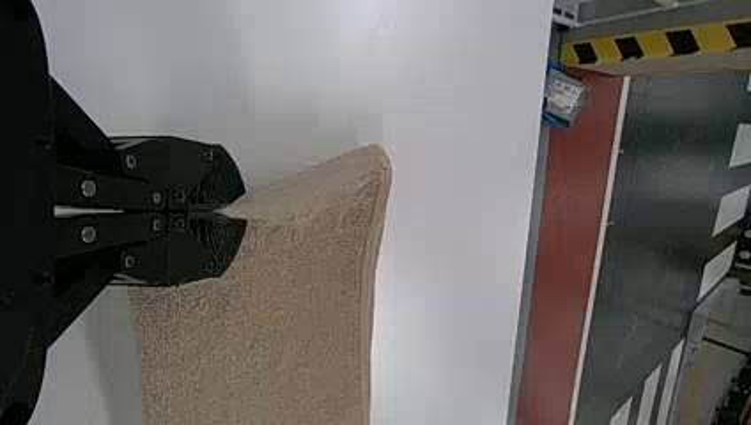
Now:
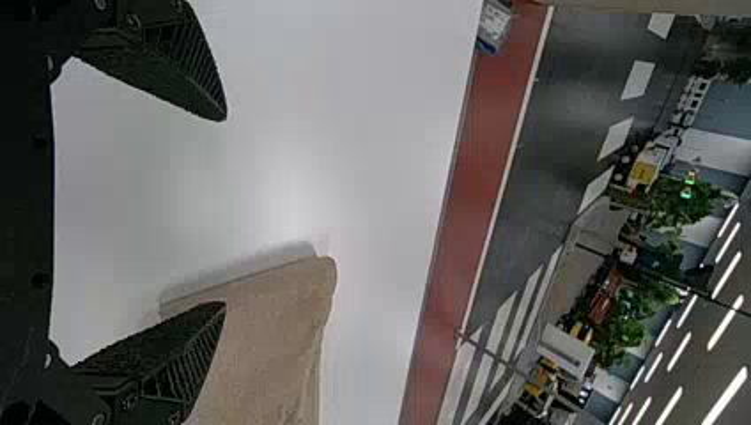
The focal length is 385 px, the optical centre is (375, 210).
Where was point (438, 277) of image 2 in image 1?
[529, 377]
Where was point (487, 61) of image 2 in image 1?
[562, 132]
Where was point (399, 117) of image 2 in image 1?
[454, 183]
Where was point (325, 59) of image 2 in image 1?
[349, 113]
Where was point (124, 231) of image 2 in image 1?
[69, 334]
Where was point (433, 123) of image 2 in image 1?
[499, 190]
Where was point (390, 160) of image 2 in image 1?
[446, 237]
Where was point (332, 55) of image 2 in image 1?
[358, 109]
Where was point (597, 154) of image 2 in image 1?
[712, 230]
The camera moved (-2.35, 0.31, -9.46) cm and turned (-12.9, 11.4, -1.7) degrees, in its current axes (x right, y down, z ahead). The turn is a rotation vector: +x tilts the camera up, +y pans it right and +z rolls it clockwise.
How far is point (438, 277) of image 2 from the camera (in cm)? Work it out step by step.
Same point in image 1: (529, 377)
Lens distortion: small
With the camera's turn undone = (529, 377) rotated by (12.9, -11.4, 1.7) degrees = (435, 278)
Disparity in x = 435 - 438 = -3 px, too small to triangulate
Depth ≈ 288.7 cm
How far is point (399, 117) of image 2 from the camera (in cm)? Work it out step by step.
Same point in image 1: (454, 183)
Lens distortion: small
With the camera's turn undone = (454, 183) rotated by (12.9, -11.4, 1.7) degrees = (380, 96)
Disparity in y = 96 - 117 = -21 px
Pixels from centre = 96 - 210 = -114 px
Depth = (focal length · move down - pixels from centre · move ahead) / disparity = (385 · 0.31 - (-114) · (-9.46)) / (-21) = (119.35 - 1078.44) / (-21) = -959.09 / (-21) = 45.7 cm
